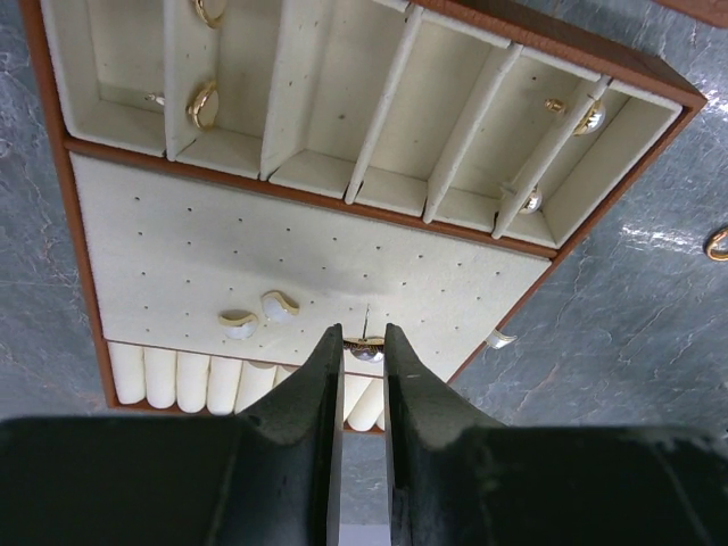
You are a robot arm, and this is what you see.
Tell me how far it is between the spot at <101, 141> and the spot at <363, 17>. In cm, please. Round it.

7 cm.

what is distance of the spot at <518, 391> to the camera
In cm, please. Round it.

27 cm.

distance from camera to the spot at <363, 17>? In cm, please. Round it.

11 cm.

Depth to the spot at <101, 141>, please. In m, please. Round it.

0.11 m.

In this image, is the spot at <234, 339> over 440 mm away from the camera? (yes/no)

No.

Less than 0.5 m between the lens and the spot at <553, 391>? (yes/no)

Yes.

